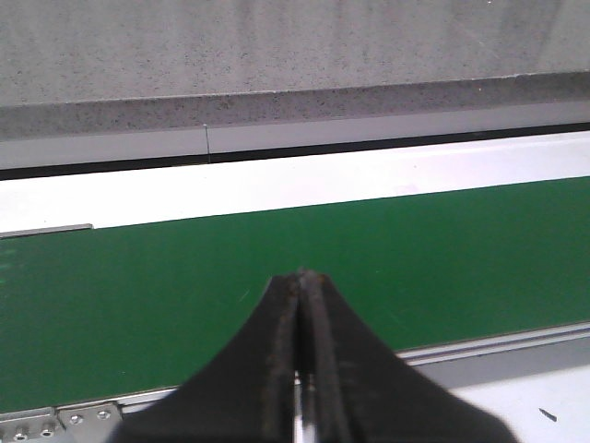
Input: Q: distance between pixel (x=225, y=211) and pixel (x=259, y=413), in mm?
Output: approximately 442 mm
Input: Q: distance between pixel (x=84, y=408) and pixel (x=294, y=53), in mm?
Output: approximately 457 mm
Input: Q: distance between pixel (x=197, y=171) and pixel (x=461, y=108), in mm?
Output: approximately 337 mm
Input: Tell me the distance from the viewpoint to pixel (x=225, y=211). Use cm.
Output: approximately 49.7 cm
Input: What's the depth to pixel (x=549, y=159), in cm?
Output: approximately 58.8 cm
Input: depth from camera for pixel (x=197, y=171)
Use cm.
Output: approximately 54.8 cm
